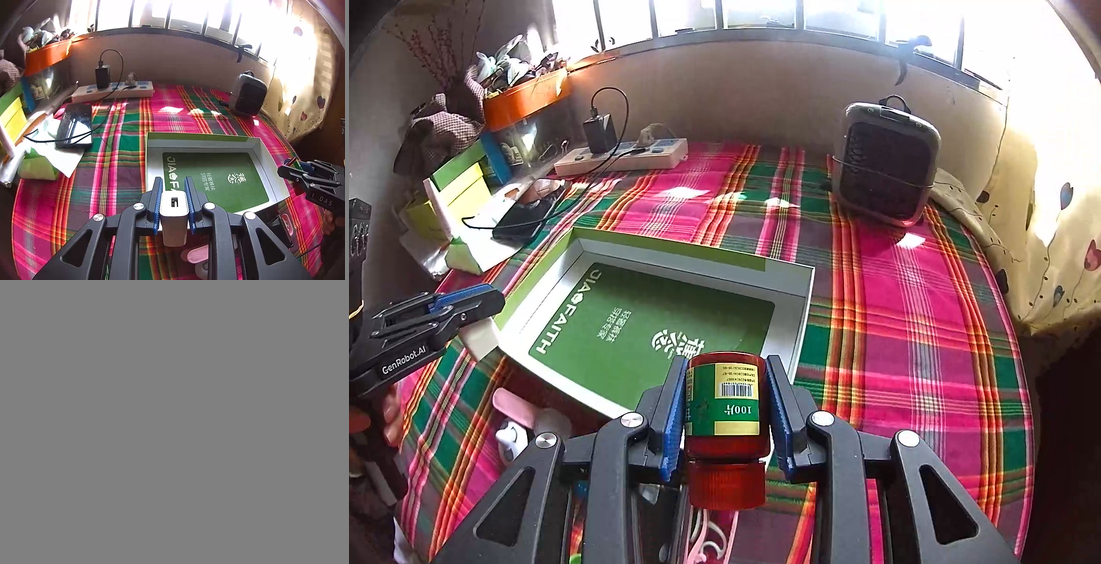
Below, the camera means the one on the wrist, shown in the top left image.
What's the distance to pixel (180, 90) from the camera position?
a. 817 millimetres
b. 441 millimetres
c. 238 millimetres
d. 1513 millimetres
b.
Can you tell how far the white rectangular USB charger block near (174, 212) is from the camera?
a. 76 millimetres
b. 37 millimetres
a.
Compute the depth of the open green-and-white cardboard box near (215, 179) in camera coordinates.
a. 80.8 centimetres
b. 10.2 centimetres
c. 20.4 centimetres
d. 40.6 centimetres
c.
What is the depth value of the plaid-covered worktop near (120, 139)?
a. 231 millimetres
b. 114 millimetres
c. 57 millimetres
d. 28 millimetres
a.
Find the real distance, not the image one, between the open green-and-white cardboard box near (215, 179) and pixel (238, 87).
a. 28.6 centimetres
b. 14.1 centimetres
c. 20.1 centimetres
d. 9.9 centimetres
a.
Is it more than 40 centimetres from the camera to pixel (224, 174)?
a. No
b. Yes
a.
